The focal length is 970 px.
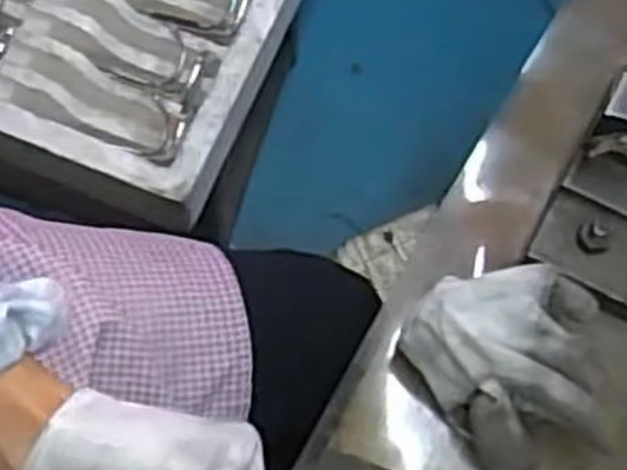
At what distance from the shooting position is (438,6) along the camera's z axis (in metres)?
1.562

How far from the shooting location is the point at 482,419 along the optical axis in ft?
1.507

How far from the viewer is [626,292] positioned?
1.657 feet

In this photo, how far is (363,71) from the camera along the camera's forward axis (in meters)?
1.549

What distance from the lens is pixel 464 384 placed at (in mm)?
472

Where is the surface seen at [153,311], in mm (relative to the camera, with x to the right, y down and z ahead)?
(-97, 46, 583)

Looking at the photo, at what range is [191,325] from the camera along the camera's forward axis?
59.0 cm

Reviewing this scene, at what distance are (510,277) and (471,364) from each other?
0.144ft

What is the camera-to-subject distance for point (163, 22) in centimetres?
87.2

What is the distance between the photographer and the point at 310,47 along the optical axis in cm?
158.0

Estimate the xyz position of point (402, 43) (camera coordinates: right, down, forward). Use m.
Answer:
(0.138, -0.304, 1.555)

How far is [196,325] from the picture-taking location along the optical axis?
59.3 centimetres

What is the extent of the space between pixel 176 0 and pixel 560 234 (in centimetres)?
48.8

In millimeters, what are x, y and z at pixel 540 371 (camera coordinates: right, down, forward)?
(99, 60, 447)
